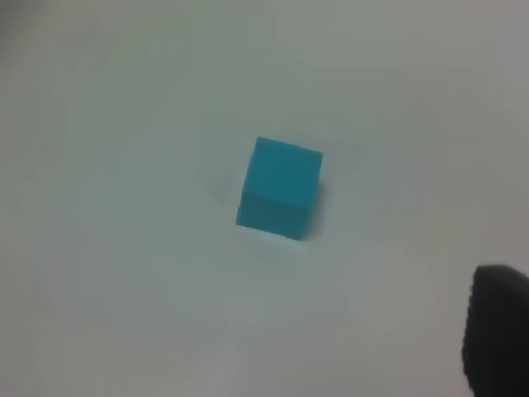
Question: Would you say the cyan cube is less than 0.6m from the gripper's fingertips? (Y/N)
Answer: Y

